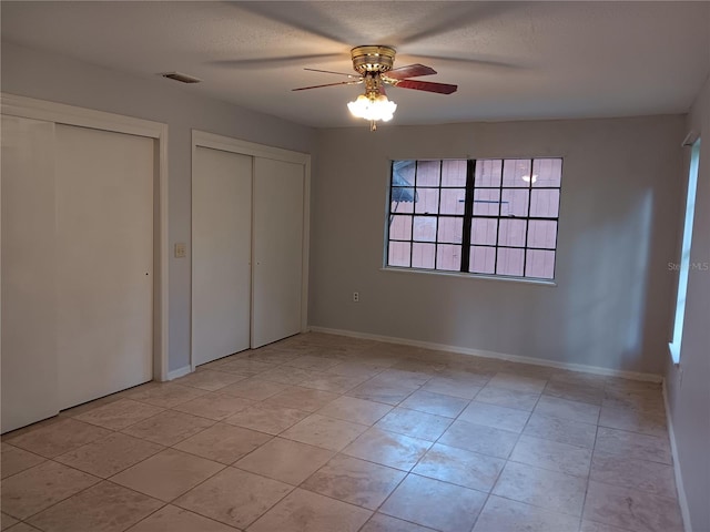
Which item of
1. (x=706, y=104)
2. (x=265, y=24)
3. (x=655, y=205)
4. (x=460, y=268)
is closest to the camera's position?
(x=265, y=24)

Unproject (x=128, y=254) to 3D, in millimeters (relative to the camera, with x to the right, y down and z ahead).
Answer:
(-1768, -91, 4023)

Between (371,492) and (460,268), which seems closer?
(371,492)

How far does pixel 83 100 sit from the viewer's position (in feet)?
11.7

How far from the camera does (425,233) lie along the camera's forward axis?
5832 millimetres

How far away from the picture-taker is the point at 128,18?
8.66 feet

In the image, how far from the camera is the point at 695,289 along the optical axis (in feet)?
9.70

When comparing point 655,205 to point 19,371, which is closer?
point 19,371

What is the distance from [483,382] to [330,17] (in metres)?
3.33

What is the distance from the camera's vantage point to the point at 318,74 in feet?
11.8

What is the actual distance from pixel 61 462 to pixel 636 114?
5.14 metres

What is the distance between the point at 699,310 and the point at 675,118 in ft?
8.64

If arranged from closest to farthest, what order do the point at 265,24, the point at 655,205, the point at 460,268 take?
the point at 265,24 < the point at 655,205 < the point at 460,268

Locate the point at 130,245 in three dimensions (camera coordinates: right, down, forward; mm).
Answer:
(-1755, -160, 4035)

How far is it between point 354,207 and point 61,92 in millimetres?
3281

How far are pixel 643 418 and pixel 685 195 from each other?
5.99 feet

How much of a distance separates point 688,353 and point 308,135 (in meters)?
4.37

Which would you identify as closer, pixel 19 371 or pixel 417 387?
pixel 19 371

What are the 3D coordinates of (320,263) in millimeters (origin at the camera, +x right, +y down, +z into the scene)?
(-426, -34, 6293)

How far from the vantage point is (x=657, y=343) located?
4734 mm

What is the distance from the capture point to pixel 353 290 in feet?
20.1

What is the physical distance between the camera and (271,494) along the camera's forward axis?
2.71 metres

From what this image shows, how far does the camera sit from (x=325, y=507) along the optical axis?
2611mm
